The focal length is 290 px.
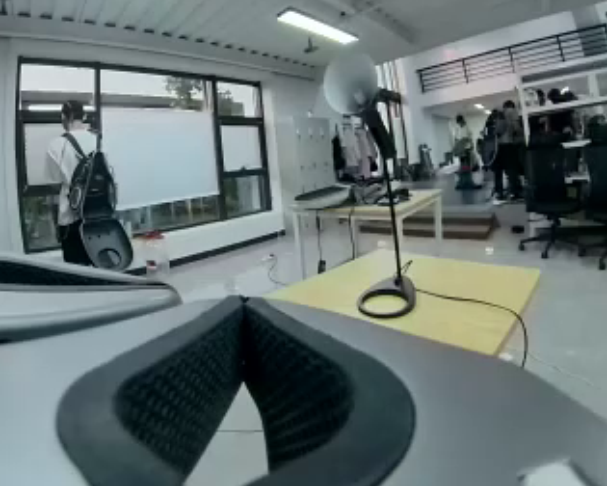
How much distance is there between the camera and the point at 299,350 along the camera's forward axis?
92 mm

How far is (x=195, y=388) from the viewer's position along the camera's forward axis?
0.291 ft

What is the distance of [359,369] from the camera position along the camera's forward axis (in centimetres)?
7.9

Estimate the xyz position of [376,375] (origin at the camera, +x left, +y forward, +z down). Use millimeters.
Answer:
(-19, 77, 34)

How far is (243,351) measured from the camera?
0.110 metres

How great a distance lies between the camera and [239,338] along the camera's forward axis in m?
0.108

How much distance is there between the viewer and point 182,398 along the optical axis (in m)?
0.084

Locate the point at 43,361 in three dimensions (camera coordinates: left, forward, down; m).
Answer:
(0.060, 0.056, 0.034)

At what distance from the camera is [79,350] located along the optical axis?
63 millimetres

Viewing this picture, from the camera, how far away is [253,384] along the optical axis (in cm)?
11.4

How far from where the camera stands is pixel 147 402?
72mm
